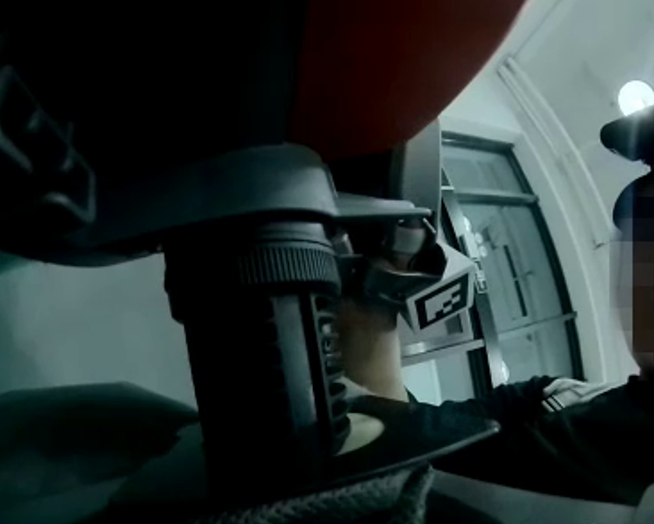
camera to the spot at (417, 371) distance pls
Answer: 2224 millimetres.
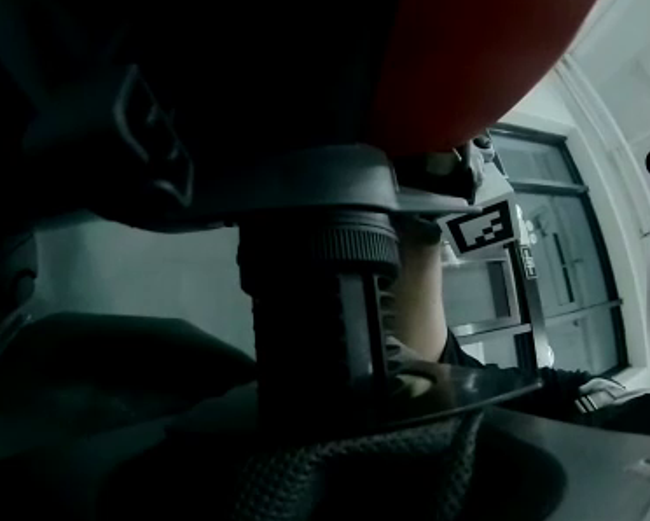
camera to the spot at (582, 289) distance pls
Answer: 2501 millimetres.
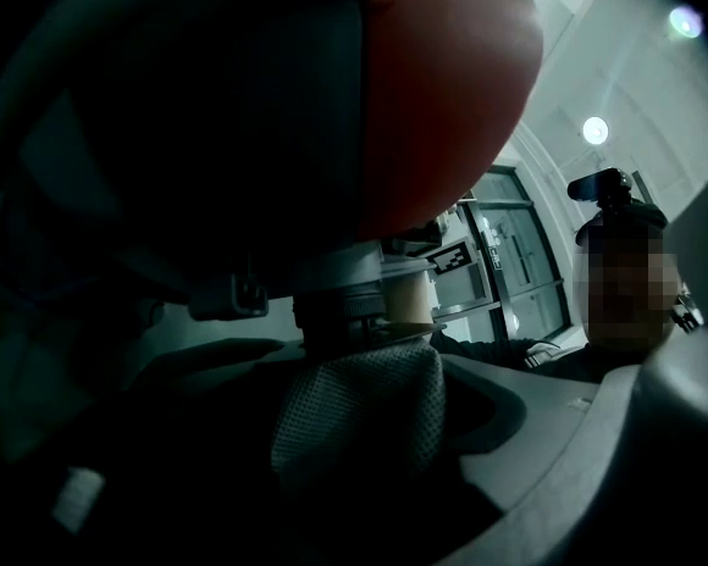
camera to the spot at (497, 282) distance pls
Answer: 2184 millimetres.
